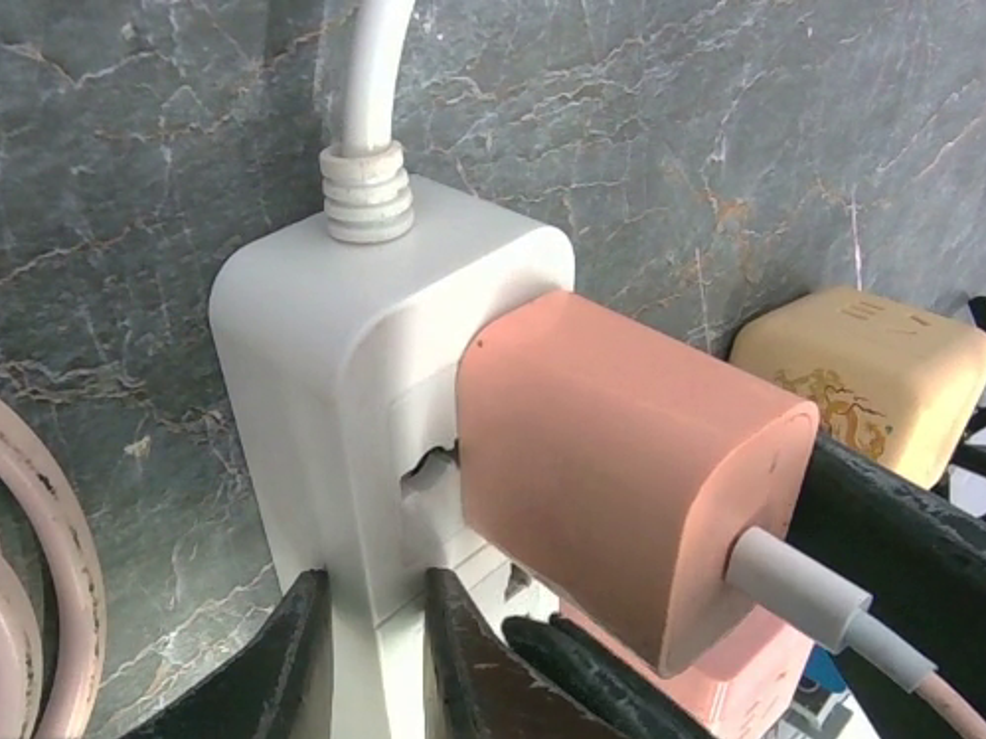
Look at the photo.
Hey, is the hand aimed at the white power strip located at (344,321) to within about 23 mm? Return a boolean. False
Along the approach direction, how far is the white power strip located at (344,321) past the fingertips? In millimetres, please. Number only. 6
